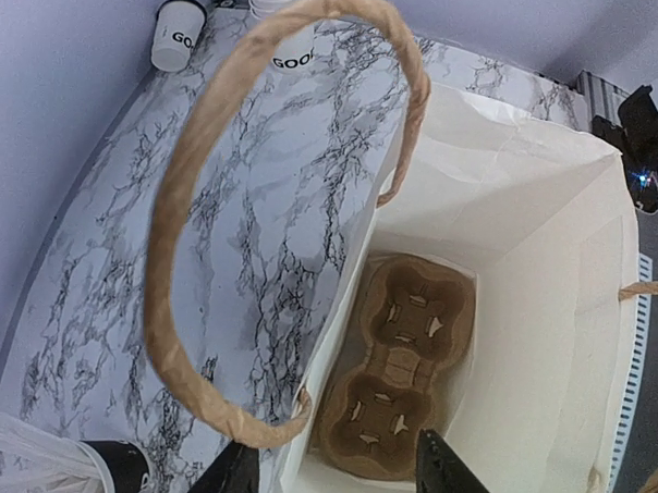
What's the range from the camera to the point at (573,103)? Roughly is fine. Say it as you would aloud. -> Forty-seven centimetres
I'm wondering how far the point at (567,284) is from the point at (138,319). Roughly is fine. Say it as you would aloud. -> Forty-three centimetres
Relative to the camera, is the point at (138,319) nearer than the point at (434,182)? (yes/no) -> No
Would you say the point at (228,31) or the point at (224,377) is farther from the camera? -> The point at (228,31)
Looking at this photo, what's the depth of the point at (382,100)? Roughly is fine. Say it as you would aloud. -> Forty-eight centimetres
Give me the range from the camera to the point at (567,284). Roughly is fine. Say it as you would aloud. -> Eighteen centimetres
